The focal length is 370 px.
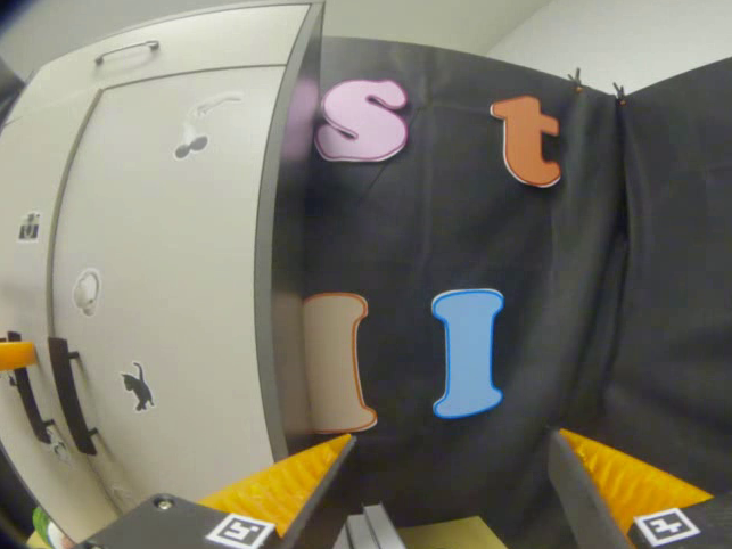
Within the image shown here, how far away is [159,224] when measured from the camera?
1.069 ft

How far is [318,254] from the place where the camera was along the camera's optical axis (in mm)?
676

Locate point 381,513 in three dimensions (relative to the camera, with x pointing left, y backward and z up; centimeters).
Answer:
(0.0, -50.6, -45.8)

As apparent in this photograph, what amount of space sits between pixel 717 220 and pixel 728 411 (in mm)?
450

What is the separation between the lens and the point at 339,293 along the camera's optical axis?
683 mm

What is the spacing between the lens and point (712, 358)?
44.9 cm

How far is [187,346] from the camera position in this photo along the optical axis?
31.9 centimetres

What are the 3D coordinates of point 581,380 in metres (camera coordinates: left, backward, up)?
(-0.479, -0.695, -0.279)

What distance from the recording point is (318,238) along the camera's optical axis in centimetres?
67.7

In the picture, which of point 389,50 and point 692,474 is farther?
point 389,50

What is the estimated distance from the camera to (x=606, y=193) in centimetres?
71.4

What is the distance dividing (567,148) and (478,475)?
0.92 metres

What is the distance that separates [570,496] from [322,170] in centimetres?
69.2

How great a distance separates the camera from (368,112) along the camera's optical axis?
707 millimetres

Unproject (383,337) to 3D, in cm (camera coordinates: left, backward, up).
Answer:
(-3.0, -68.9, -13.6)

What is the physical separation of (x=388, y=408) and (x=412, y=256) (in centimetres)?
34.5

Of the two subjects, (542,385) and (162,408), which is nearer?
(162,408)

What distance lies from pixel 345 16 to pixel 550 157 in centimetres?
210.7

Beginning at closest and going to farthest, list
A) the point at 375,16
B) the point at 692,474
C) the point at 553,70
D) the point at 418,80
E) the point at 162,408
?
the point at 162,408
the point at 692,474
the point at 418,80
the point at 553,70
the point at 375,16

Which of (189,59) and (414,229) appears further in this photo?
(414,229)

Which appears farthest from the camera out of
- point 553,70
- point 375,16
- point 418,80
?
point 375,16

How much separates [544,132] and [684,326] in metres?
0.60

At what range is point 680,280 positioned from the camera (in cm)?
55.7
